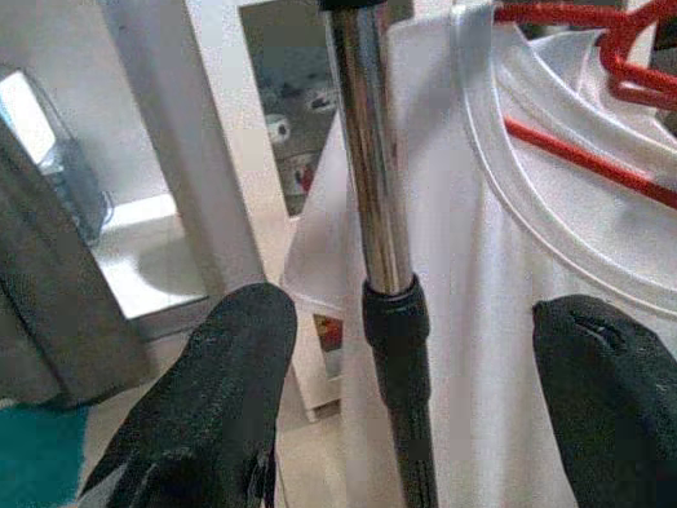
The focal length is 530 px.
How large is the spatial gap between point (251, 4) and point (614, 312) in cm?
72.2

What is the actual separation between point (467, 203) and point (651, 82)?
0.109 m

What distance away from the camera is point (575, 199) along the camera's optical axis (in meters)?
0.258

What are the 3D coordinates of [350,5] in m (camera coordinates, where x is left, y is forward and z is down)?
(-0.004, 0.168, -0.078)

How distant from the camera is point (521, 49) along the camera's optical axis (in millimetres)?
270

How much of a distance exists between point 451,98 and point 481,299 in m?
0.119

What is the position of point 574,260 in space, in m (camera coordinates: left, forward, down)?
(-0.116, 0.253, 0.003)

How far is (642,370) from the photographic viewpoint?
0.067 m

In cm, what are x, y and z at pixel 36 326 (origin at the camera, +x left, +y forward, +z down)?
(59.7, 107.0, 14.5)

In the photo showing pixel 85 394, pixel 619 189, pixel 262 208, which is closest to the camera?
pixel 619 189

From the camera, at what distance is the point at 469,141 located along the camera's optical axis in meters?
0.287

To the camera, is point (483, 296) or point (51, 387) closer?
point (483, 296)

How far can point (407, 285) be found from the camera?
0.767ft

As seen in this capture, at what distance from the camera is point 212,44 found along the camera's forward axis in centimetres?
71.5

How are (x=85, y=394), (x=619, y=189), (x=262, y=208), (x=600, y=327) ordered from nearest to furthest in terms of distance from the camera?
(x=600, y=327), (x=619, y=189), (x=262, y=208), (x=85, y=394)

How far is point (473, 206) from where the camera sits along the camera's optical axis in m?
0.301

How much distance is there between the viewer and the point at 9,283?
3.355 feet

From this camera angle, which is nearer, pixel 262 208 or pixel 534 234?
pixel 534 234

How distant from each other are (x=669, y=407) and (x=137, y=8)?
44.24 inches

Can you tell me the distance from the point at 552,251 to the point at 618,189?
4.4 centimetres

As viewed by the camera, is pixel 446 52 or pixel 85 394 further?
pixel 85 394

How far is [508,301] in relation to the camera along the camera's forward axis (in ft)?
1.023

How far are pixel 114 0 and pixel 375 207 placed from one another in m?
0.991
